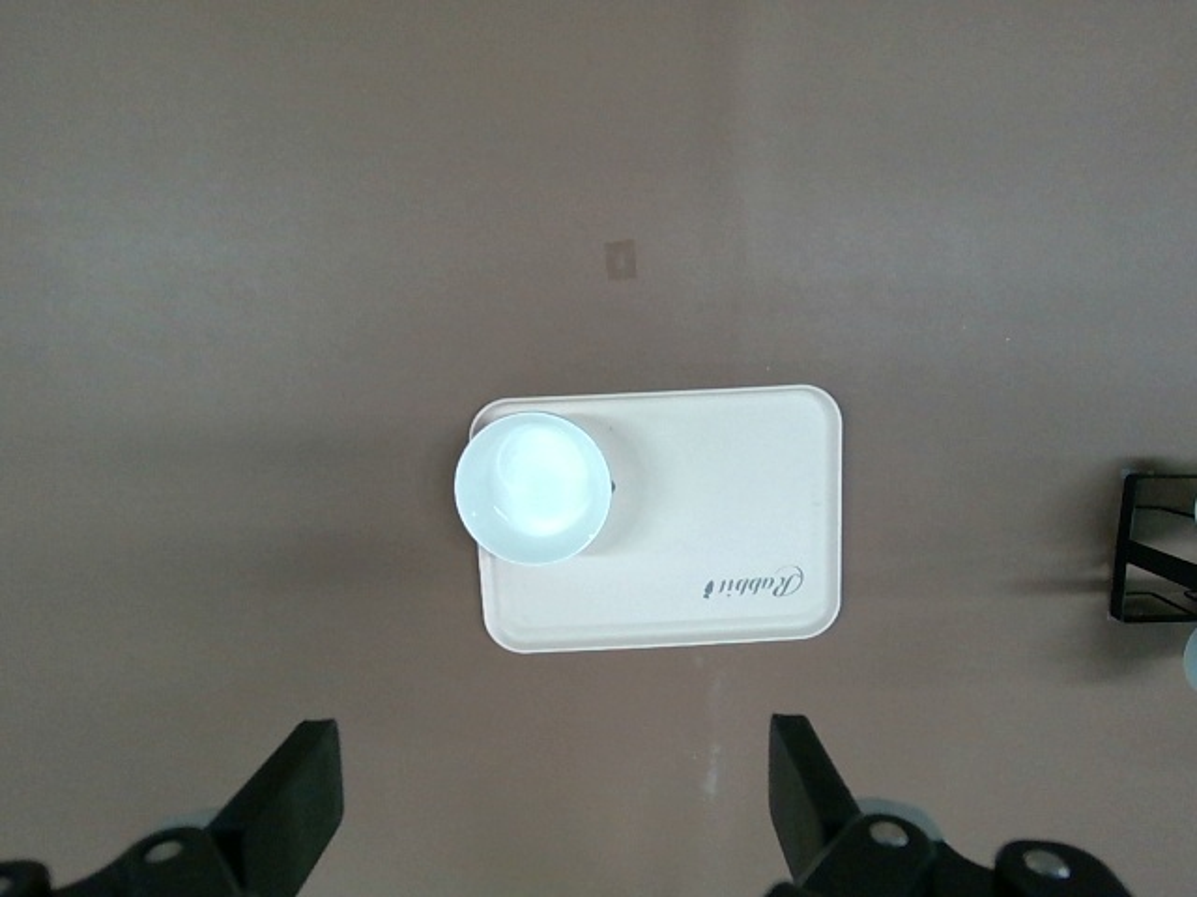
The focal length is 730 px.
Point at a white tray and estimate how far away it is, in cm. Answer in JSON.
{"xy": [717, 546], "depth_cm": 61.9}
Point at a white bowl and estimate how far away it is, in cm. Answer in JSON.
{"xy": [533, 477], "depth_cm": 58.9}
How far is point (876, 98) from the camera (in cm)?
56.1
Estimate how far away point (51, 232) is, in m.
0.570
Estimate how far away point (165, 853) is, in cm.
10.2
